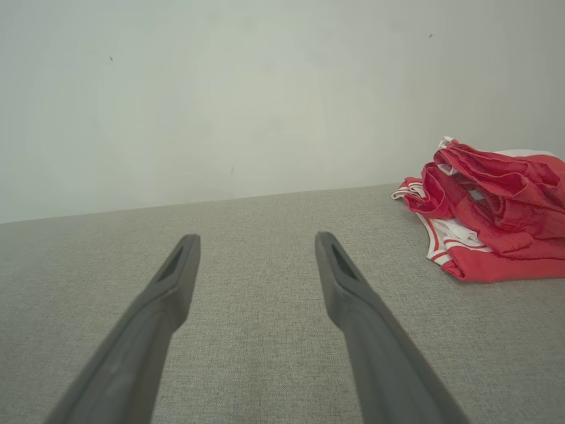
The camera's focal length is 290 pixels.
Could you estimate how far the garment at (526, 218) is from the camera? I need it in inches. About 9.8 inches
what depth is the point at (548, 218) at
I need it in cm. About 24.2 centimeters
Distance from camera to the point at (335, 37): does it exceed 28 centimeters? Yes
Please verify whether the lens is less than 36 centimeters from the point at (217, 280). Yes
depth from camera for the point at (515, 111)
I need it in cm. About 57.3 centimeters
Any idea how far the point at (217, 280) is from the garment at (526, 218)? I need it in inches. About 10.9 inches
